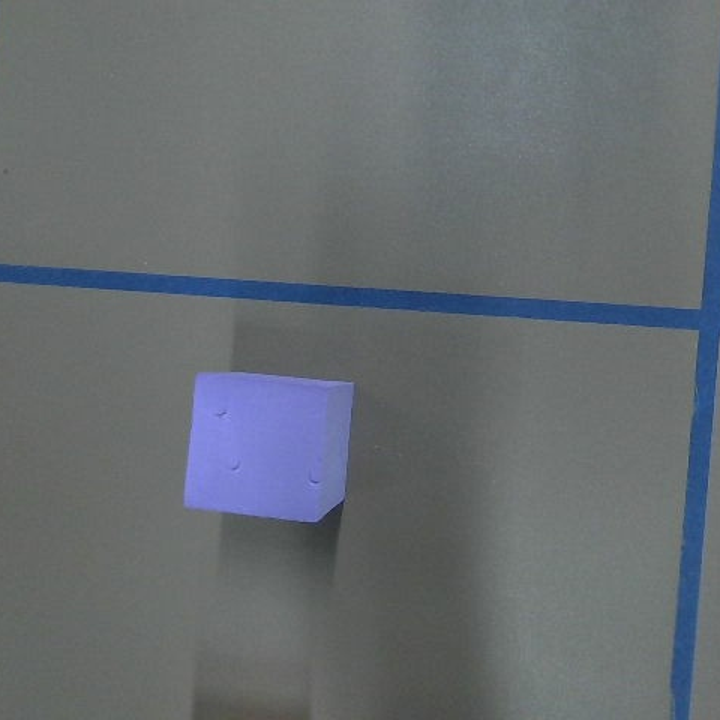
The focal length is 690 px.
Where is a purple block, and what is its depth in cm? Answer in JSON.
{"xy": [266, 447], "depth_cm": 30.2}
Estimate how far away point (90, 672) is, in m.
0.37
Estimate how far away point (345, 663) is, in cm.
35.6
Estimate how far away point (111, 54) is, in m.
0.38
